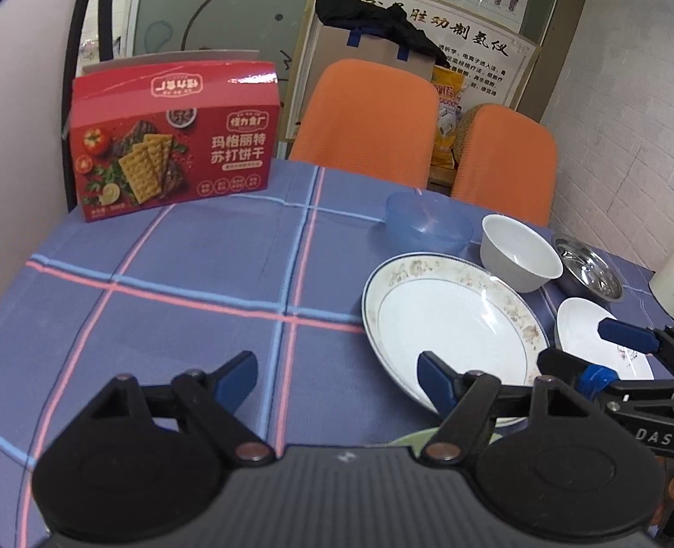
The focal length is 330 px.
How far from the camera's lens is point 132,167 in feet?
0.87

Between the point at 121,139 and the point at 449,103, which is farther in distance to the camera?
the point at 449,103

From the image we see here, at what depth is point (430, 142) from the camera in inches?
30.69

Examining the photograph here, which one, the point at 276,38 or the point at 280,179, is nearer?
the point at 280,179

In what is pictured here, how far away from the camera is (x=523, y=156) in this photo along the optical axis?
0.83 meters

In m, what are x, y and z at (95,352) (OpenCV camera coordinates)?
(-0.172, 0.054, 0.178)

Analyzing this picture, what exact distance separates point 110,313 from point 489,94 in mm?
1442

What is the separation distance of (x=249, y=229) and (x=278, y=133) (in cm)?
114.8

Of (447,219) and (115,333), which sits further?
(447,219)

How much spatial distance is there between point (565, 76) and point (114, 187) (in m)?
1.53

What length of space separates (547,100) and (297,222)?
138.4cm

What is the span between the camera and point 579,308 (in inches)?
11.82

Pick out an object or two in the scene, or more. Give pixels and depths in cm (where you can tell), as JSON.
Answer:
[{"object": "blue checked cloth", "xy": [187, 293], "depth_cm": 23.8}, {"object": "large floral-rimmed white plate", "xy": [448, 323], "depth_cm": 26.8}, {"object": "motif", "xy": [628, 353]}, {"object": "steel bowl", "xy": [588, 274], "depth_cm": 37.4}, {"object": "white bowl", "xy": [518, 253]}, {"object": "green plate", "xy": [408, 438]}]

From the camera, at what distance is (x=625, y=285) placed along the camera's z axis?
1.427 feet

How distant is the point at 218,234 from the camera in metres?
0.30

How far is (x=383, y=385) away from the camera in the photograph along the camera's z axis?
8.48 inches

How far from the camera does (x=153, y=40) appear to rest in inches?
38.79

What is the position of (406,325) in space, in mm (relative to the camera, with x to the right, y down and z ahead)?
(55, 41, 255)
